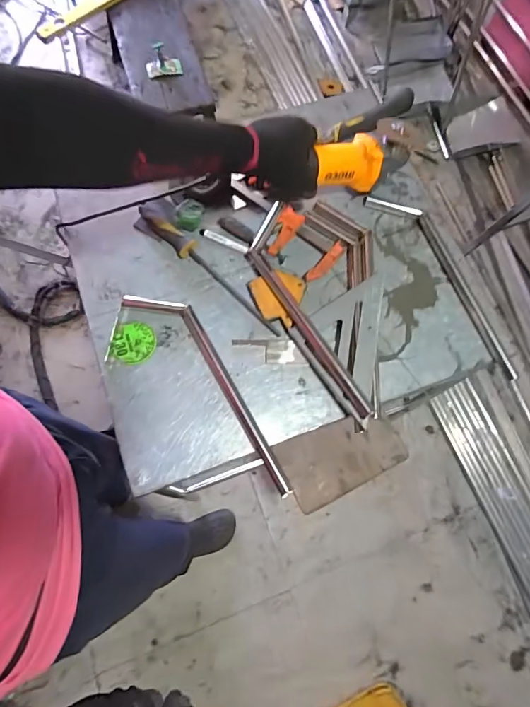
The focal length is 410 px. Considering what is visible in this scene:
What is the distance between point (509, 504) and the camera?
138.4cm

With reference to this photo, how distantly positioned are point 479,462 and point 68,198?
1457mm

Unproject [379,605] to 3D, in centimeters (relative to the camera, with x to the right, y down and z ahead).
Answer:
(36.4, 80.2, 131.6)

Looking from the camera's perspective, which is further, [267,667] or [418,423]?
[418,423]

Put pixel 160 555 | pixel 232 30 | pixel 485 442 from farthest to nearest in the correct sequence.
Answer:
pixel 232 30 > pixel 485 442 > pixel 160 555

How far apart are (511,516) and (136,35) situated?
2.163m

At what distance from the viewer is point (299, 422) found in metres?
0.580

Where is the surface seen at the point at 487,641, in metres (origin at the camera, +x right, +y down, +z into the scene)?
(0.704, 0.913, 1.309)

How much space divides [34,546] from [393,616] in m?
1.297

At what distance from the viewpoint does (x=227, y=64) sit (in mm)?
2055

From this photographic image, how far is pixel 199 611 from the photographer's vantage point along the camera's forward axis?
1.271 meters

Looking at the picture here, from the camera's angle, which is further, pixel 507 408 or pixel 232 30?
pixel 232 30

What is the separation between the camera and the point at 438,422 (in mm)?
1501

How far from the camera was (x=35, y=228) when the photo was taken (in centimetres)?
165.9

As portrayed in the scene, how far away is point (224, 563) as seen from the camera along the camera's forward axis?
1.330 m

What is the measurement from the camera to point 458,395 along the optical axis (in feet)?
4.935

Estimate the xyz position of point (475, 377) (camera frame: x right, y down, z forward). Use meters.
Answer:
(0.820, 0.095, 1.605)

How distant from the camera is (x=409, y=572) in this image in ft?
4.413

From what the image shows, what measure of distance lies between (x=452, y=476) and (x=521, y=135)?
5.720 feet

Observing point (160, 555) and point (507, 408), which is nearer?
point (160, 555)

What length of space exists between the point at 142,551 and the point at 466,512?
114.3 cm

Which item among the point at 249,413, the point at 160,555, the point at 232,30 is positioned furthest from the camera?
the point at 232,30

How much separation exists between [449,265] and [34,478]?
635 mm
